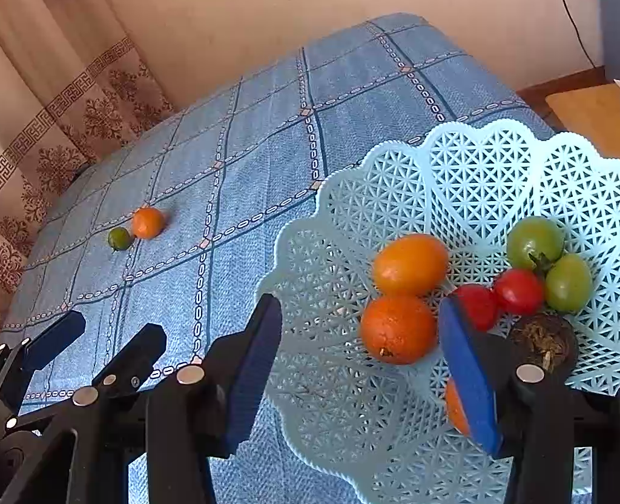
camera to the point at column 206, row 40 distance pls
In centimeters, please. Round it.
109
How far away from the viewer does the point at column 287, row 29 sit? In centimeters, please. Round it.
107
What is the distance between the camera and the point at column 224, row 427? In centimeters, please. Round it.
7
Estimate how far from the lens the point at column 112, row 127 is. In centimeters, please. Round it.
90
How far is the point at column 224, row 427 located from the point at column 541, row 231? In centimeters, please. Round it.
18
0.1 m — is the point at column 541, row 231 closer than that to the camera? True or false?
False
